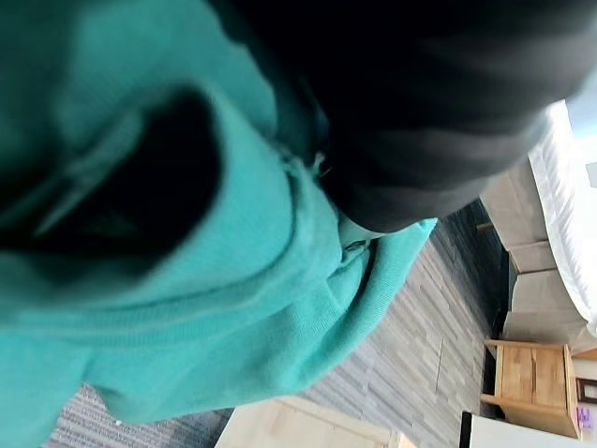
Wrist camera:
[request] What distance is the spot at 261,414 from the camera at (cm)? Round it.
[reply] 58 cm.
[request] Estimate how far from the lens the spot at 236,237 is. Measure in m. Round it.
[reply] 0.07 m.
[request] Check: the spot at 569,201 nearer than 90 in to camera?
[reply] Yes.
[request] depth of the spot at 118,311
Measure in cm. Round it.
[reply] 7 cm.
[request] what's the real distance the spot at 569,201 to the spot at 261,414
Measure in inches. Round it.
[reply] 52 in.
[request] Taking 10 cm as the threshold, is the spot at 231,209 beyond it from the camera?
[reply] No.
